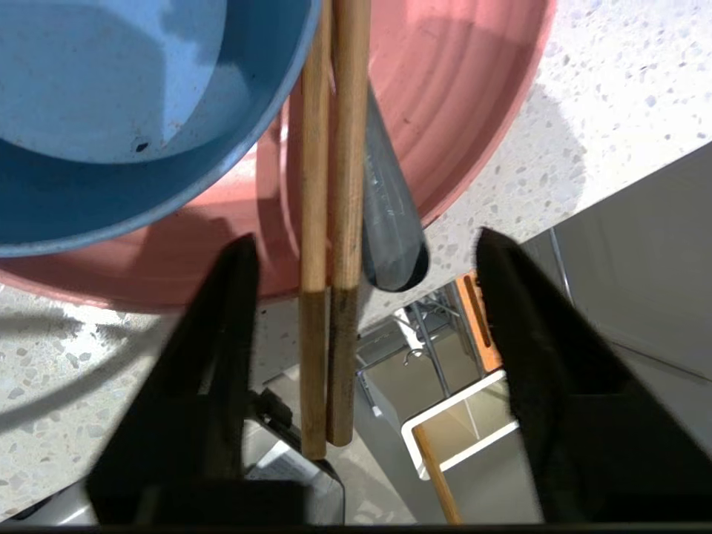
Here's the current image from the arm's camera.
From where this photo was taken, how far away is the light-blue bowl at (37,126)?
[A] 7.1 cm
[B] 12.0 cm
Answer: B
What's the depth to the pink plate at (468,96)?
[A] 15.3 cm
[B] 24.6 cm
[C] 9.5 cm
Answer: A
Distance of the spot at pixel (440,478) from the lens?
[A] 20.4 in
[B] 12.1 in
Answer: A
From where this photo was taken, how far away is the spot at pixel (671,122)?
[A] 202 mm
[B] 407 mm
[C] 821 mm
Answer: A
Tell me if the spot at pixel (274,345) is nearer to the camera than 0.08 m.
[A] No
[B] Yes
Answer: A
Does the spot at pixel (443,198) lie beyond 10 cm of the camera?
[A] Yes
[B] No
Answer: A
